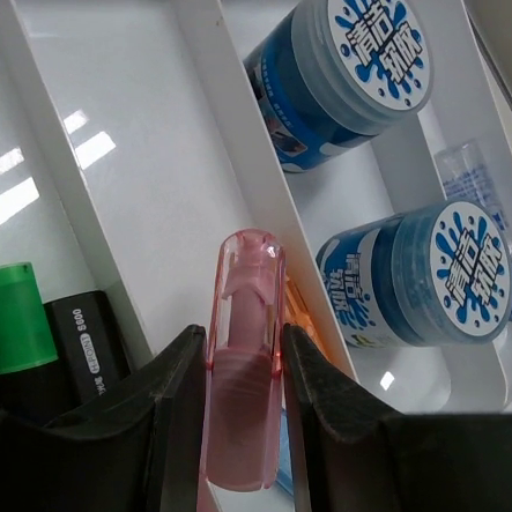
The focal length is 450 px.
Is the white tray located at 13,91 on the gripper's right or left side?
In the photo, the white tray located at 13,91 is found to the left of the gripper.
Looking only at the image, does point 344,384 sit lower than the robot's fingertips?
Yes.
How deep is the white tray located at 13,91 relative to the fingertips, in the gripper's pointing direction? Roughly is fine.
Looking down the gripper's axis, the fingertips are behind the white tray located at 13,91 by 0.08 meters.
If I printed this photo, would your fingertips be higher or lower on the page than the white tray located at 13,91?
The fingertips are lower in the photo.
